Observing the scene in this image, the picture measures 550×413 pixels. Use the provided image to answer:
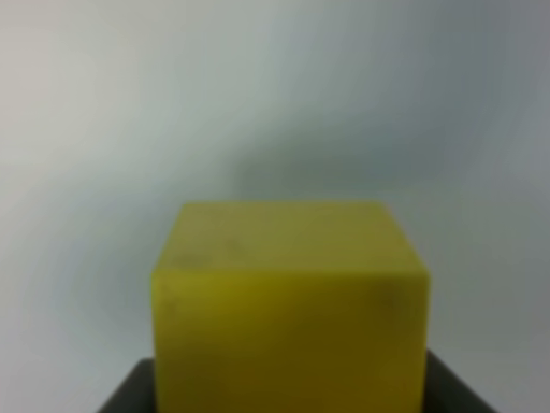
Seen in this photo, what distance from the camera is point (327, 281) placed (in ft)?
0.32

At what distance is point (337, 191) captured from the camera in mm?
156

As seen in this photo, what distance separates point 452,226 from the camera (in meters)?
0.16

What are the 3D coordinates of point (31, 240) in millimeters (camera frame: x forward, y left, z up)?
(152, 57, -8)

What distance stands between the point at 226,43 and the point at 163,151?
2.8 centimetres

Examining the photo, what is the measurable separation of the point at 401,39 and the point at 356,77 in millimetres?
13

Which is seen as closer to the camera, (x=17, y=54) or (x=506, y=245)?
(x=17, y=54)

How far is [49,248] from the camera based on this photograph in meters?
0.15

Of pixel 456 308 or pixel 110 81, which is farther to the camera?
pixel 456 308

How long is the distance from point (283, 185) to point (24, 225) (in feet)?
0.20

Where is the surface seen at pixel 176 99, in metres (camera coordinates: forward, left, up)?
(0.148, 0.022, 0.024)

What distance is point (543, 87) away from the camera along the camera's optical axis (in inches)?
6.08

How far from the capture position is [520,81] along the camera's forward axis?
15.4 centimetres

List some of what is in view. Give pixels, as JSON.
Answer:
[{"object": "loose yellow cube", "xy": [289, 335]}]

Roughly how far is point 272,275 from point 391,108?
0.230 ft

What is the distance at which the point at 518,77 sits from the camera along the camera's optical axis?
15.4 centimetres

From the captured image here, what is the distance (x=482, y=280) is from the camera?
165 mm
